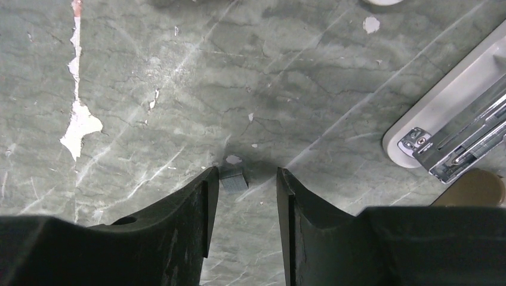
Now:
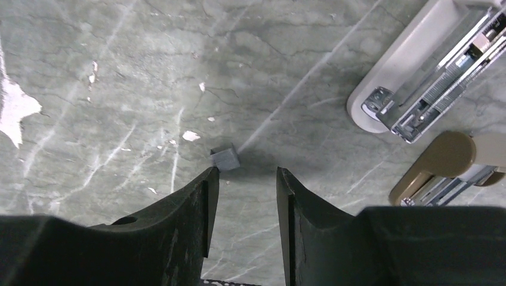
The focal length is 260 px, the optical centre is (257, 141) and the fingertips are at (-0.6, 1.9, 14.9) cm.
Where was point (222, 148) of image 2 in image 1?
[260, 172]
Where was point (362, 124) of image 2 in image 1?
[396, 159]
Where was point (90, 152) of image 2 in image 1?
[138, 168]
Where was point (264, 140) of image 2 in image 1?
[300, 167]
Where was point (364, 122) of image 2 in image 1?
[398, 157]
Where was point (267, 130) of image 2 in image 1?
[305, 158]
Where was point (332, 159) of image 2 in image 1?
[361, 188]
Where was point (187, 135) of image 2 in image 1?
[230, 158]
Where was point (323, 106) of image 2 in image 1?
[360, 140]
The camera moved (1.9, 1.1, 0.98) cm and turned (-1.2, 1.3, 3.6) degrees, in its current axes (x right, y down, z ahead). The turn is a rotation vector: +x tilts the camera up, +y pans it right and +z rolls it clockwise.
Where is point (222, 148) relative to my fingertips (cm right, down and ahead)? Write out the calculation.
Match in image 1: (260, 172)
Lens distortion: small
Without the rotation = (260, 172) rotated by (1.2, -1.3, -3.6) degrees = (256, 166)
Shift in x = 256 - 222 = 34 px
Pixels from centre = 256 - 257 = -1 px
Depth = (focal length * move right - pixels from centre * move ahead) / shift = (260 * 1.9 - (-1) * 0.98) / 34 = (494 - (-0.98)) / 34 = 494.98 / 34 = 14.6 cm
Right of the camera = (x - centre x) * depth / focal length = (222 - 257) * 14.6 / 260 = -2.0 cm
Down from the camera = (y - centre y) * depth / focal length = (148 - 141) * 14.6 / 260 = 0.4 cm
Offset = (right, down, depth) - fingertips = (-2.0, 0.4, 14.6) - (-0.6, 1.9, 14.9) = (-1.4, -1.5, -0.3) cm
Between the fingers? maybe
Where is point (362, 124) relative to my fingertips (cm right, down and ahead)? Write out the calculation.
Match in image 1: (396, 159)
Lens distortion: small
Without the rotation = (396, 159) rotated by (1.2, -1.3, -3.6) degrees = (389, 145)
Shift in x = 389 - 362 = 27 px
Pixels from centre = 389 - 257 = 132 px
Depth = (focal length * move right - pixels from centre * move ahead) / shift = (260 * 1.9 - 132 * 0.98) / 27 = (494 - 129.36) / 27 = 364.64 / 27 = 13.5 cm
Right of the camera = (x - centre x) * depth / focal length = (362 - 257) * 13.5 / 260 = 5.5 cm
Down from the camera = (y - centre y) * depth / focal length = (124 - 141) * 13.5 / 260 = -0.9 cm
Offset = (right, down, depth) - fingertips = (5.5, -0.9, 13.5) - (-0.6, 1.9, 14.9) = (6.1, -2.8, -1.4) cm
Between the fingers? no
